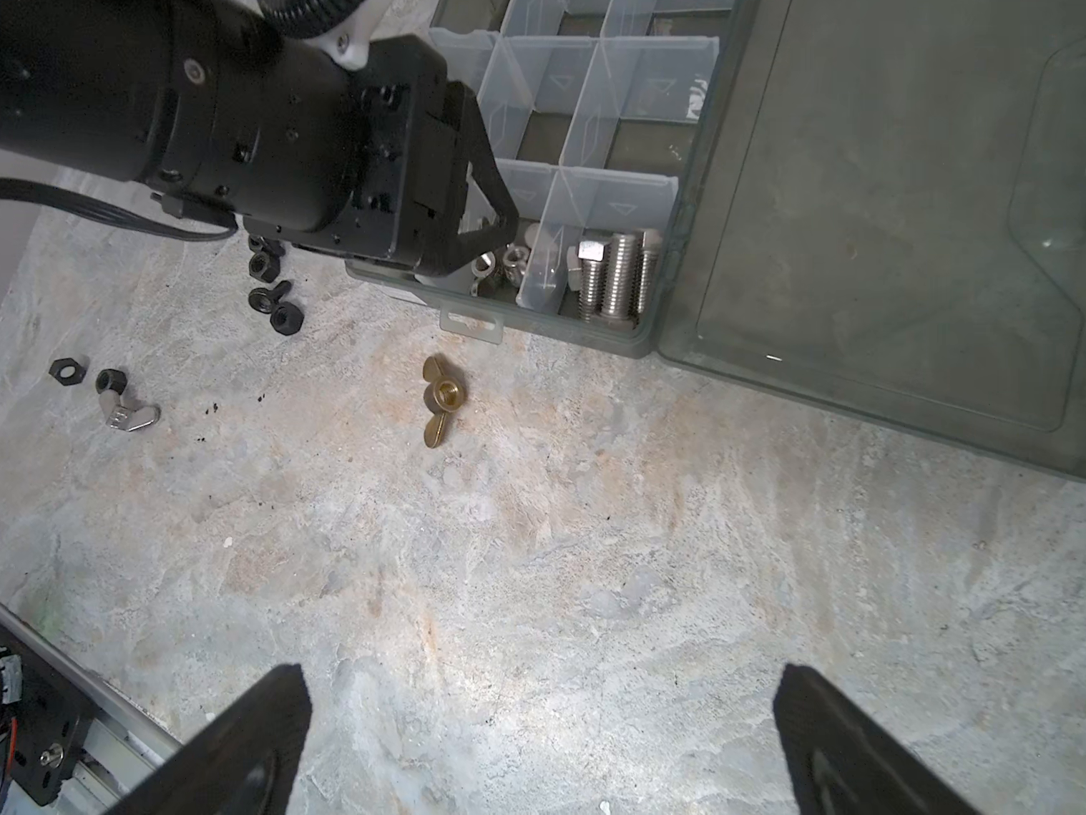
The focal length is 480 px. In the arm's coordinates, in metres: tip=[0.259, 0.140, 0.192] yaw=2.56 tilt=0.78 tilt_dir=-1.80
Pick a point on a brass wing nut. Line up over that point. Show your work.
Brass wing nut: pixel (445, 393)
Where the gripper would land: (642, 599)
Gap right in the picture ≈ -0.117 m
Gap up in the picture ≈ 0.116 m
Picture right, in the arm's axes = (cos(yaw), sin(yaw)) = (cos(2.56), sin(2.56)) = (-0.836, 0.549)
Picture up, in the arm's axes = (-sin(yaw), cos(yaw)) = (-0.549, -0.836)
Move = gap right × picture right + gap up × picture up = -0.117 × (-0.836, 0.549) + 0.116 × (-0.549, -0.836) = (0.034, -0.161) m
Goal = tip + move = (0.259, 0.140) + (0.034, -0.161) = (0.293, -0.021) m
Length of the move = √(0.034² + (-0.161)²) = 0.165 m
Lined up before the move (within 0.02 m)? 0.165 ≥ 0.02, so no
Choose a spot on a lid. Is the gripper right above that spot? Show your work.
Lid: pixel (931, 229)
Where the gripper would land: (642, 599)
Gap right in the picture ≈ 0.158 m
Gap up in the picture ≈ 0.172 m
Picture right, in the arm's axes = (cos(yaw), sin(yaw)) = (cos(2.56), sin(2.56)) = (-0.836, 0.549)
Picture up, in the arm's axes = (-sin(yaw), cos(yaw)) = (-0.549, -0.836)
Move = gap right × picture right + gap up × picture up = 0.158 × (-0.836, 0.549) + 0.172 × (-0.549, -0.836) = (-0.227, -0.057) m
Goal = tip + move = (0.259, 0.140) + (-0.227, -0.057) = (0.032, 0.083) m
Length of the move = √((-0.227)² + (-0.057)²) = 0.234 m
Lined up (within 0.02 m)? 0.234 ≥ 0.02, so no
